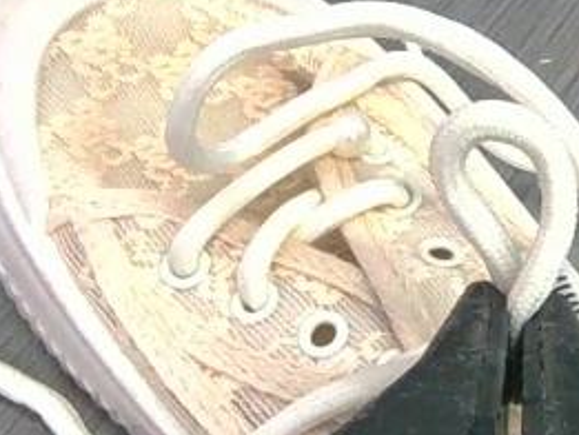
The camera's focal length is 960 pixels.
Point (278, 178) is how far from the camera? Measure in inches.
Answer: 7.4in
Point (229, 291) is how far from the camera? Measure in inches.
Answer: 7.1in
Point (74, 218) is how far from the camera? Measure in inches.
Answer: 7.6in
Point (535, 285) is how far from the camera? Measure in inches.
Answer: 5.1in
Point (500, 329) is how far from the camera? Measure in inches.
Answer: 4.8in
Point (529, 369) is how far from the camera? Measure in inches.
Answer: 4.1in
